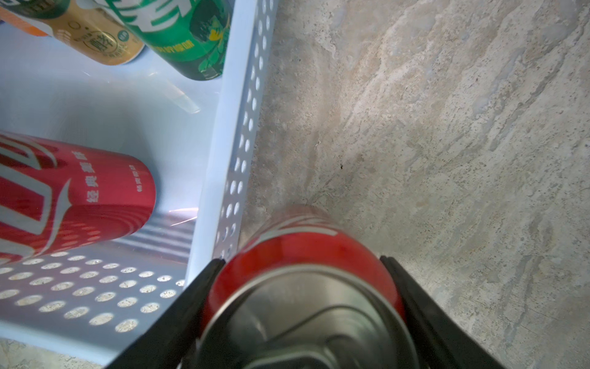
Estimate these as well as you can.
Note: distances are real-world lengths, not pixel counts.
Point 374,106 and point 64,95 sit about 28.6 cm from each other.
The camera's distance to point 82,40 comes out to 15.8 cm.
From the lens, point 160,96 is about 19.0 cm away.
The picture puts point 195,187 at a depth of 17.9 cm.
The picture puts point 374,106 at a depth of 18.4 cm.
